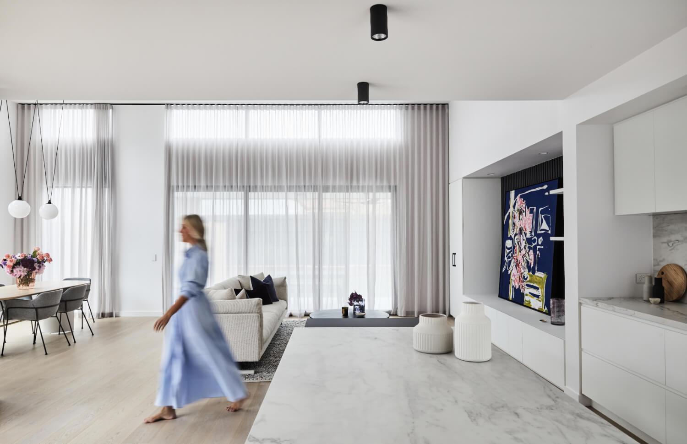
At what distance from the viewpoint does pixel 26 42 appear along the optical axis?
2314mm

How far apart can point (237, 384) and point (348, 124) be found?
4758 millimetres

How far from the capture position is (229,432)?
2.80 metres

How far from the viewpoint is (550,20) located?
207 cm

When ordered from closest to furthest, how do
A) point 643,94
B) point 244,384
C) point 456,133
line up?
point 643,94 < point 244,384 < point 456,133

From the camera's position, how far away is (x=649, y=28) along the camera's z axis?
7.18ft

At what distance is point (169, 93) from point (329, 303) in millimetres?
4296

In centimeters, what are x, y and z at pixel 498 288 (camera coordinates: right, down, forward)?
(218, 94, 569)

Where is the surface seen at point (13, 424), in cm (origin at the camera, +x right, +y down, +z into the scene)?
(-239, 147, 295)

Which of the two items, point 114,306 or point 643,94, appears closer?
point 643,94

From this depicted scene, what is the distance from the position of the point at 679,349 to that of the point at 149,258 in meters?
6.72

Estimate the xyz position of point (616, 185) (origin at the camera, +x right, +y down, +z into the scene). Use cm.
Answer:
(208, -28, 309)

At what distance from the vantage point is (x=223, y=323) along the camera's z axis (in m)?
3.79

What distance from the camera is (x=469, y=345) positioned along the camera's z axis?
1488mm

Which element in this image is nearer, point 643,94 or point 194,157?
point 643,94

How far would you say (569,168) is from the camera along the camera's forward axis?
10.6 ft

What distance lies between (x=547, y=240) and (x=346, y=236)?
3.14 metres

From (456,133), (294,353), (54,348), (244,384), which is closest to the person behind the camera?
(294,353)

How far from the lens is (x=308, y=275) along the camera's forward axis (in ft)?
21.7

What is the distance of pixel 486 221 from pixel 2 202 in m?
7.40

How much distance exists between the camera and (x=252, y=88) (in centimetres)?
320

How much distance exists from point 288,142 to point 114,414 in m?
4.61
